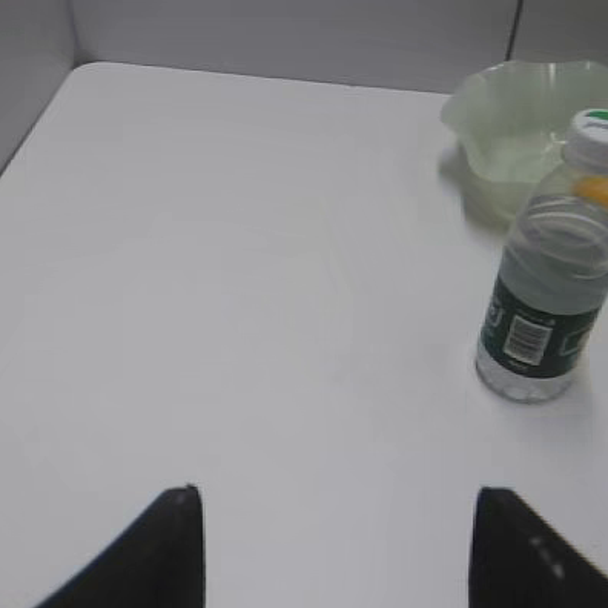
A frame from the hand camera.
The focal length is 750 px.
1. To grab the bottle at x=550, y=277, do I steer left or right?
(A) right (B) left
A
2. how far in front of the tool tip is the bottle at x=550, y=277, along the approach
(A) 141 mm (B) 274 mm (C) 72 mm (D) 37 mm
B
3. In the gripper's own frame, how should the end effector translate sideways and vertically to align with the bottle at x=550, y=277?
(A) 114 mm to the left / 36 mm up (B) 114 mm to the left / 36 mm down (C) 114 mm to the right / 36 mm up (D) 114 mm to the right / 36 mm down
D
